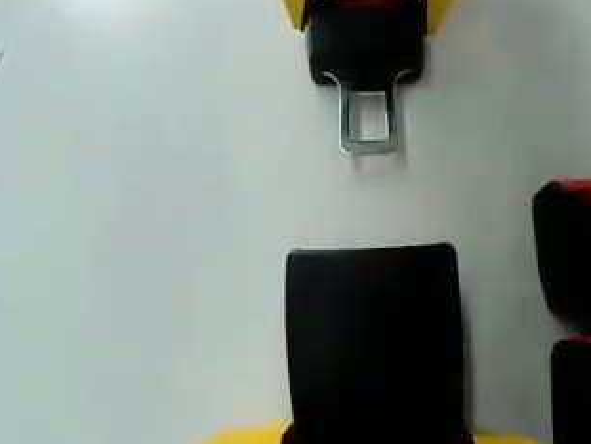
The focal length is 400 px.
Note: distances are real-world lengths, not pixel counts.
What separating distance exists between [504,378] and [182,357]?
0.115 metres

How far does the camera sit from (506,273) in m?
0.128

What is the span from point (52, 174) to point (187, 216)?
95 millimetres

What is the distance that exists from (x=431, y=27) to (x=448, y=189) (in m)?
0.080

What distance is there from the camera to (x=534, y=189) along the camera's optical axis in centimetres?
13.6

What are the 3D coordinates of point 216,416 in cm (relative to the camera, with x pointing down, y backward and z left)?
(6.8, -13.1, 3.1)

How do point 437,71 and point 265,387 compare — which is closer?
point 265,387

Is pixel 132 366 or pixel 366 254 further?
pixel 132 366

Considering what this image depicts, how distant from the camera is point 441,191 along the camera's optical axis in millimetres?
143

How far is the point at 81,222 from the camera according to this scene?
172 millimetres

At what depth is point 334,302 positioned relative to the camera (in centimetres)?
10.6

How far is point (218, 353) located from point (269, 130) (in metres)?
0.091

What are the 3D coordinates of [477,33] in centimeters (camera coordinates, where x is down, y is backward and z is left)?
(-9.5, -16.9, -8.5)

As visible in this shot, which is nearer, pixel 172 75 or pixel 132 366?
pixel 132 366

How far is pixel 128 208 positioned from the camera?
0.551 feet

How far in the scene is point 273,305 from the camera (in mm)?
141

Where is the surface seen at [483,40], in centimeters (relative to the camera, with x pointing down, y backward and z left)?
(-9.0, -16.6, -8.7)

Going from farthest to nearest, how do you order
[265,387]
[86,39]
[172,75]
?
[86,39] > [172,75] > [265,387]

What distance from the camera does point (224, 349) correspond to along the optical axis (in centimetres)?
13.8

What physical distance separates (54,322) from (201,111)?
4.63 inches

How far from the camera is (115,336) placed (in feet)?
0.488

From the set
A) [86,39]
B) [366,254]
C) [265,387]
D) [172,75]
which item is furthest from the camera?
[86,39]

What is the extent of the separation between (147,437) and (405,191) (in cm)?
13.7
